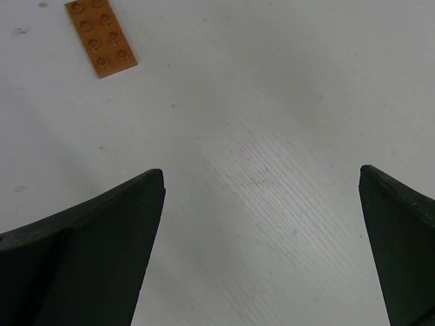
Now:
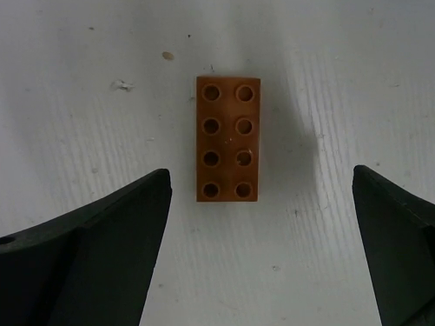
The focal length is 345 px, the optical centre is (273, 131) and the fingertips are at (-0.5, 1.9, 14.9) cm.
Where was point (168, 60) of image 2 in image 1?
[45, 7]
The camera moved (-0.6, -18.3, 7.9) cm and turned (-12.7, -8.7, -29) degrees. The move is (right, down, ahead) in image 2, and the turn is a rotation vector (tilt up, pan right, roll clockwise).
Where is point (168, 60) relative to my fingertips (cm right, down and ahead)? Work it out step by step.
In image 1: (45, 7)
Lens distortion: small
Corrected for the turn = (45, 7) rotated by (12.7, 8.7, 29) degrees = (197, -166)
Shift in y = -166 - 60 = -226 px
Pixels from centre = -166 - 131 = -297 px
Depth = (focal length × move down - pixels from centre × move ahead) / shift = (345 × (-18.3) - (-297) × 7.9) / (-226) = (-6313.5 - (-2346.3)) / (-226) = -3967.2 / (-226) = 17.6 cm
Right of the camera = (x - centre x) × depth / focal length = (168 - 273) × 17.6 / 345 = -5.4 cm
Down from the camera = (y - centre y) × depth / focal length = (60 - 131) × 17.6 / 345 = -3.6 cm
From the fingertips = (right, down, depth) - fingertips = (-5.4, -3.6, 17.6) - (-0.5, 1.9, 14.9) = (-4.9, -5.5, 2.7) cm
Between the fingers? no
